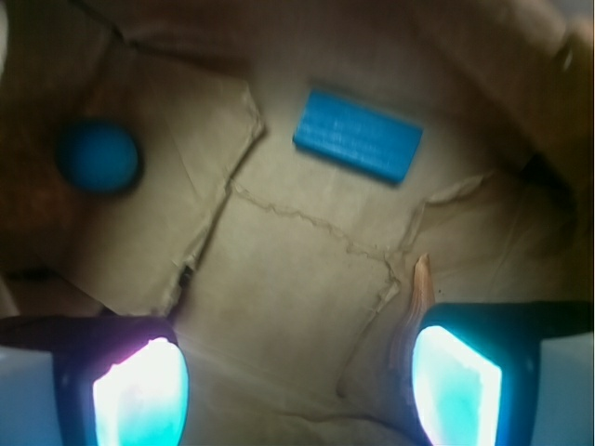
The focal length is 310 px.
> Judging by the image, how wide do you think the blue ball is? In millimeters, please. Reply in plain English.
The real width of the blue ball is roughly 49 mm.
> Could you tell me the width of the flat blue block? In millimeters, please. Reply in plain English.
The true width of the flat blue block is 33 mm.
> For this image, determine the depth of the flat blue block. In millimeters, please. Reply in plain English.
Measured from the camera, the flat blue block is 161 mm away.
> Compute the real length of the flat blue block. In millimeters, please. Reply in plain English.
In real life, the flat blue block is about 63 mm long.
